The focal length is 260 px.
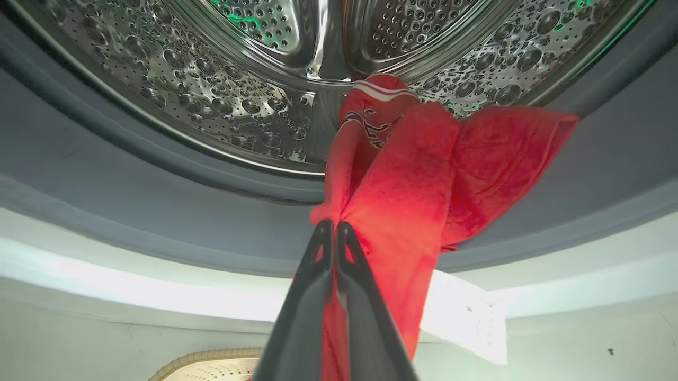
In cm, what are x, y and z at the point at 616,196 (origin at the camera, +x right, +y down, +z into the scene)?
(11.2, -0.3, 10.0)

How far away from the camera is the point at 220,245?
0.522 ft

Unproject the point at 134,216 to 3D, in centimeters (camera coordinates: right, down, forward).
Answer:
(-11.0, 0.8, 13.5)

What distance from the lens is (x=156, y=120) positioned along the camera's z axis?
0.17 meters

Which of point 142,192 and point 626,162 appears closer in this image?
point 626,162

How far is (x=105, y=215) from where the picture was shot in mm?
126

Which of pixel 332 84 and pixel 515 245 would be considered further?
pixel 332 84

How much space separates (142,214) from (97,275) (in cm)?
9.4

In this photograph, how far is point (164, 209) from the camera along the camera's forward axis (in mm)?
148

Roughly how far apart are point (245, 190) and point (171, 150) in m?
0.05

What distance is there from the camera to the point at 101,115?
142mm

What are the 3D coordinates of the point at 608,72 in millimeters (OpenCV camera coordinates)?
(129, -63, 117)

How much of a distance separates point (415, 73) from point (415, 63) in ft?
0.06

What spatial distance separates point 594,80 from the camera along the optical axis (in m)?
0.12

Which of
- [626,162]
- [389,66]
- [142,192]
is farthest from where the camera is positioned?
[389,66]

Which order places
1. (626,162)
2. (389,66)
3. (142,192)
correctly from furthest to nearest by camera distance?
(389,66) → (142,192) → (626,162)

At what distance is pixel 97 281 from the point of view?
0.594 feet

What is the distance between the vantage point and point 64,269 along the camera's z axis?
0.17 metres

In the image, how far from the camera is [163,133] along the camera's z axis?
6.70 inches

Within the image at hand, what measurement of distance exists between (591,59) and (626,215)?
83mm

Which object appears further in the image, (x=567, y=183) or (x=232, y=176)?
(x=232, y=176)

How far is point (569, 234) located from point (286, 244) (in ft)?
0.51

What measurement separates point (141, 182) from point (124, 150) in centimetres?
2.5
